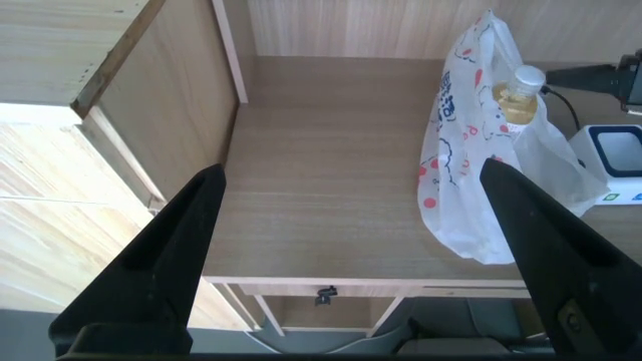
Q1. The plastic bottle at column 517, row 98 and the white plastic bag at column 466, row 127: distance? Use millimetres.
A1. Just about 67mm.

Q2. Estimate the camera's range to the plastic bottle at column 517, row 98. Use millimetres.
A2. The depth is 417mm.

